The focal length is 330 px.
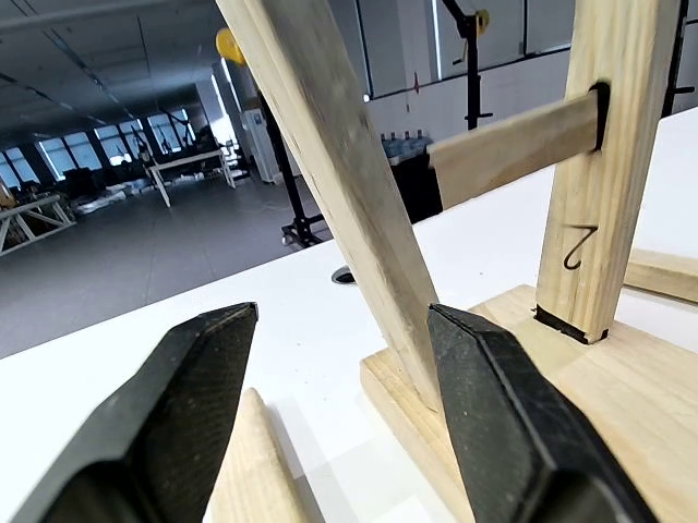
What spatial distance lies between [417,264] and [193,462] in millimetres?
85

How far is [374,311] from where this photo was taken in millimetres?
140

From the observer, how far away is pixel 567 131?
0.140 m

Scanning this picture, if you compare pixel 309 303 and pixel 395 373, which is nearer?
pixel 395 373

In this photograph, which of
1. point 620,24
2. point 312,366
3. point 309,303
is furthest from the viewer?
point 309,303

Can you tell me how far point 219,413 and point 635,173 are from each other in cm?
18.7

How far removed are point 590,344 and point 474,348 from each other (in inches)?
5.81

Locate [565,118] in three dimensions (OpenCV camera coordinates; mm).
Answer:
(90, -69, 138)

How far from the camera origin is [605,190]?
0.152 metres

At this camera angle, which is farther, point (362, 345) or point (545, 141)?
point (362, 345)

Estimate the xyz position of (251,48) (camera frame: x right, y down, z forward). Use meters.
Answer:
(-0.026, -0.064, 0.090)

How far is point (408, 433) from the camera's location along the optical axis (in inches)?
6.44

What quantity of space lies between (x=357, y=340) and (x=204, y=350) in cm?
20.5

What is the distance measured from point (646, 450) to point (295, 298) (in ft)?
0.948

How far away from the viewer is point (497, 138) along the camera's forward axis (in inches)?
5.01

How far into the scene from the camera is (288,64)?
82mm

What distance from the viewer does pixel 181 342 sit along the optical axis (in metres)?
0.068

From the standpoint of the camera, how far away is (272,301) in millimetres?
356

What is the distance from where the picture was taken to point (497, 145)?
128 millimetres

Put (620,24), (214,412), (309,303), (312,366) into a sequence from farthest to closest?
(309,303) → (312,366) → (620,24) → (214,412)

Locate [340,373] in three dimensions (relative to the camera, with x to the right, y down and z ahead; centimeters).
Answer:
(-0.6, 6.3, 23.8)

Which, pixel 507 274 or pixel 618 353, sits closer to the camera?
pixel 618 353

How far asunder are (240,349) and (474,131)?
0.115 meters
